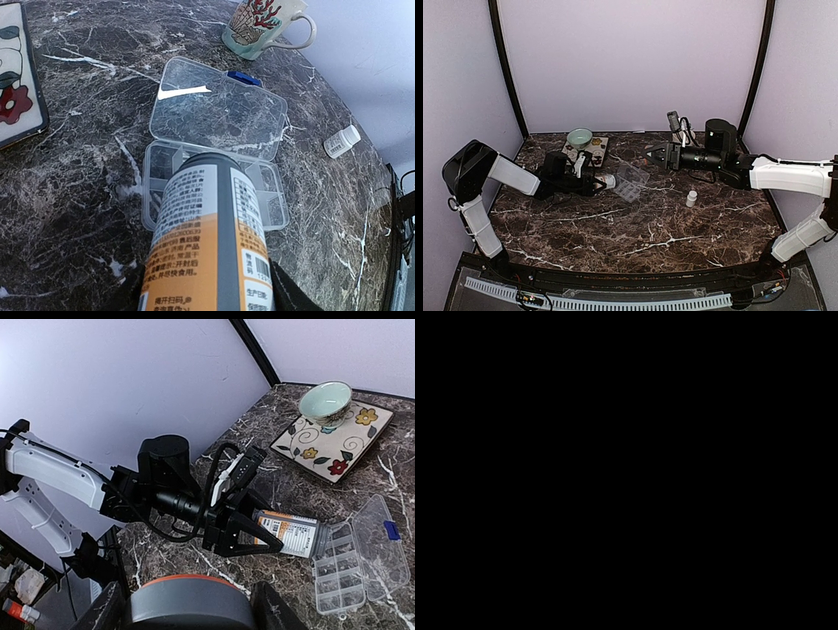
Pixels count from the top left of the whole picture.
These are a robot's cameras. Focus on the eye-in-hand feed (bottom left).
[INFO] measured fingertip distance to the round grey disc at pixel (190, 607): 2.3 cm
